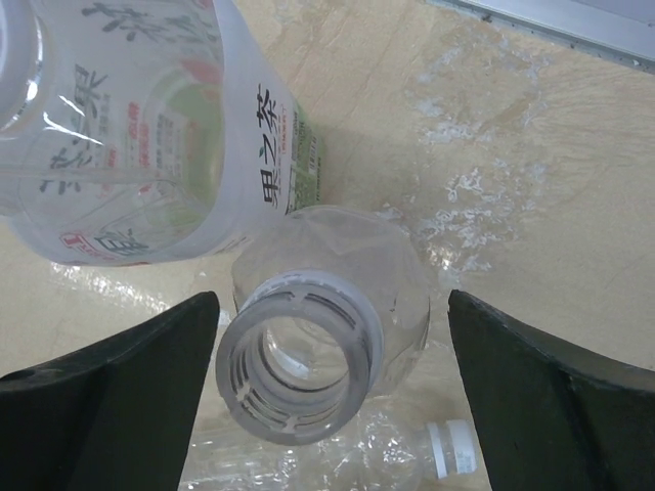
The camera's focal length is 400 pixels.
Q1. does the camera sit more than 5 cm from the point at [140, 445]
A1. Yes

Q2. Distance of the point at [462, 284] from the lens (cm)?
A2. Approximately 27.1 cm

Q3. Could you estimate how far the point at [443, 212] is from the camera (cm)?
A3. Approximately 26.8 cm

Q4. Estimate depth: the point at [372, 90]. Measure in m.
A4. Approximately 0.266 m

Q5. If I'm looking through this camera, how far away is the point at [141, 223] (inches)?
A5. Approximately 4.0 in

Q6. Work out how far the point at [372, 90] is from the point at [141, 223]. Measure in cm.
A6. Approximately 20.5 cm

